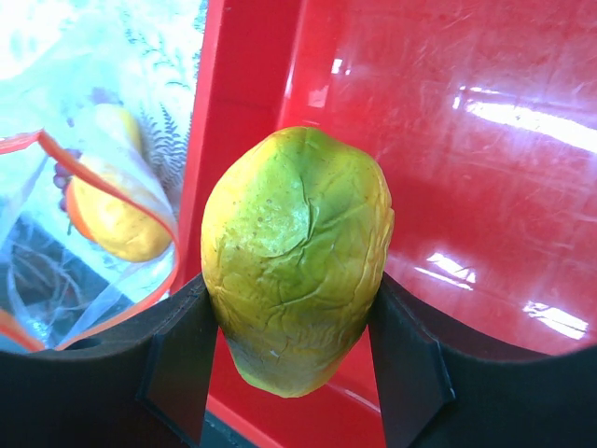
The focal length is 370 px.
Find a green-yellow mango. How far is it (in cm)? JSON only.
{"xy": [297, 257], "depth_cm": 9.6}
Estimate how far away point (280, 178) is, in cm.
9.9
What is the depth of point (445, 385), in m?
0.066
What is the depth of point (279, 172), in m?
0.099
